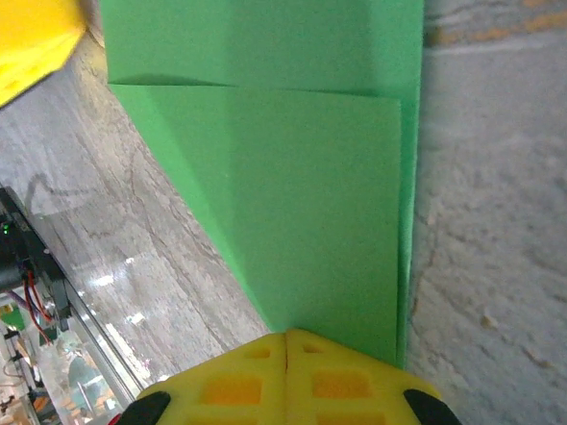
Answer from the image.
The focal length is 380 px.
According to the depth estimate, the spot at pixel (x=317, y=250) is 7.8 cm from the camera.
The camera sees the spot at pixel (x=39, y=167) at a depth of 25.3 cm.
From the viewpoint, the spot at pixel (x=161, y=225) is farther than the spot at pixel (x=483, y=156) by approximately 8.3 cm.
